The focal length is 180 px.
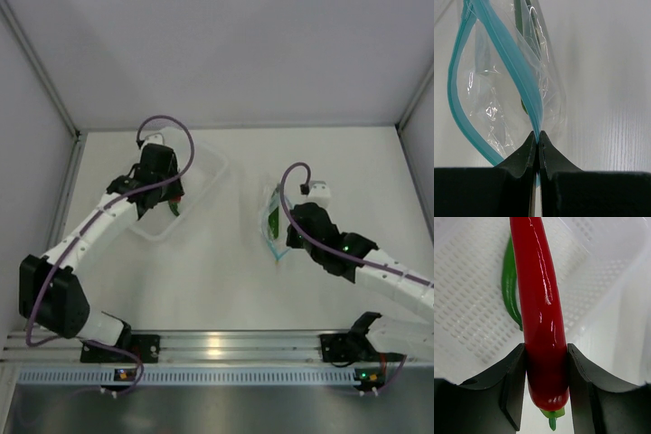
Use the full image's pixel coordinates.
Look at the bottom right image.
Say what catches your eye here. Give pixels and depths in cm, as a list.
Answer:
- tub (451, 306): 27.6 cm
- red pepper (538, 306): 12.3 cm

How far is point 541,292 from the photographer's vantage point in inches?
4.82

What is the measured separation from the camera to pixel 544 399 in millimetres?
128

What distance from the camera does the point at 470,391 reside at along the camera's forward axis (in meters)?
0.04

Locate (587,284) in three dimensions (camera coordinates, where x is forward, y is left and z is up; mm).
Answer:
(268, -66, 61)

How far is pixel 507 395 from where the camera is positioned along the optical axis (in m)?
0.08

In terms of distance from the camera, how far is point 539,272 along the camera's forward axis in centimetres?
12.2

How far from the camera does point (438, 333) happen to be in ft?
0.91

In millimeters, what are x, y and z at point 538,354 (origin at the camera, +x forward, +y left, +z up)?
(126, 3, -20)

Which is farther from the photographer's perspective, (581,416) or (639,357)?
(639,357)

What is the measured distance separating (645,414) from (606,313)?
12.29 inches

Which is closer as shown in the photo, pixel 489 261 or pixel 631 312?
pixel 489 261

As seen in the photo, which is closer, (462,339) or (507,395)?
(507,395)

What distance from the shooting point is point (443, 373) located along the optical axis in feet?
0.94

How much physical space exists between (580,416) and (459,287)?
260 millimetres

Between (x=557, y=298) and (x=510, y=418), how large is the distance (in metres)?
0.08

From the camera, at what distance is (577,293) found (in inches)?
10.59

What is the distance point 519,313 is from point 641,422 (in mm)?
262
